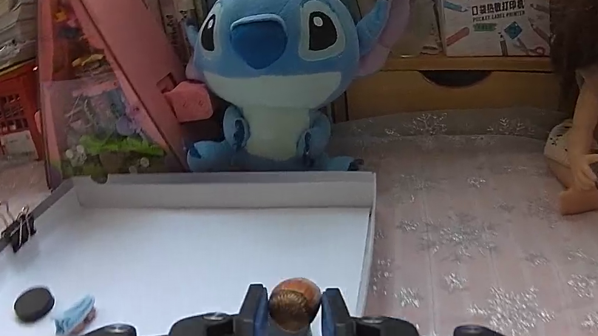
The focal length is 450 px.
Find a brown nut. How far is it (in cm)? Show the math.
Pixel: (293, 301)
Edge pixels: (295, 278), (295, 332)
Apparent size = 332 - 278 = 54 px
Actual size: about 1.6 cm
Distance from the camera = focal length * actual size / apparent size = 450 * 1.6 / 54 = 13.3 cm
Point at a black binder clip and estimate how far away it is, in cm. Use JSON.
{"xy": [20, 227], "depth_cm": 34.2}
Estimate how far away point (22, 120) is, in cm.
53.2
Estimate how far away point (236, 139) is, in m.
0.390
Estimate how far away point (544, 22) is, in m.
0.391
